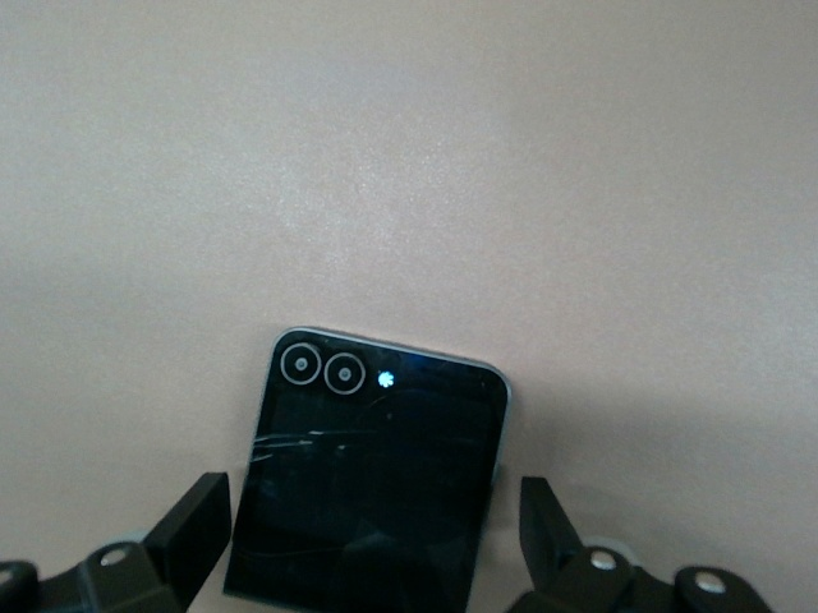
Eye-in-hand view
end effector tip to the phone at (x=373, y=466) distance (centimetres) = 1.7
